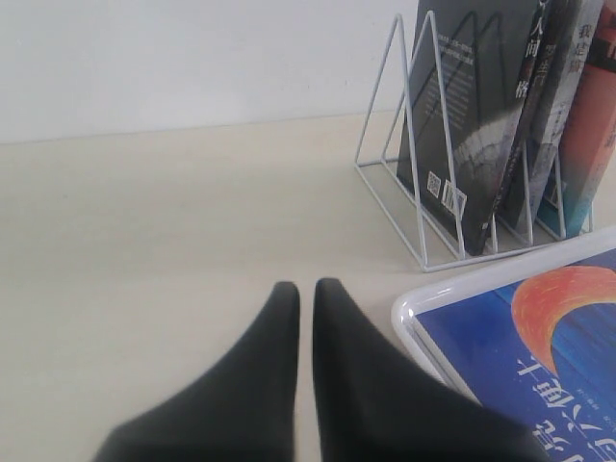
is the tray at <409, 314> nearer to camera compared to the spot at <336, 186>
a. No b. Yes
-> b
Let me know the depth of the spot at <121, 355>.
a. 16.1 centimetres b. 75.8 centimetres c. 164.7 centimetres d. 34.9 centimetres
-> d
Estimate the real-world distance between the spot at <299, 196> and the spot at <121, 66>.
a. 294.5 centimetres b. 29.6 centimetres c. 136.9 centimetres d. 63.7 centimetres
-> b
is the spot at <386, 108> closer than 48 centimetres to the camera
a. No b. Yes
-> a
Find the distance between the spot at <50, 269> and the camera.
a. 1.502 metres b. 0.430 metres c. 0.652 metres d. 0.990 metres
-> b
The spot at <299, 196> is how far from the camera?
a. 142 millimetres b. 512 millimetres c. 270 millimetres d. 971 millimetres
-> b
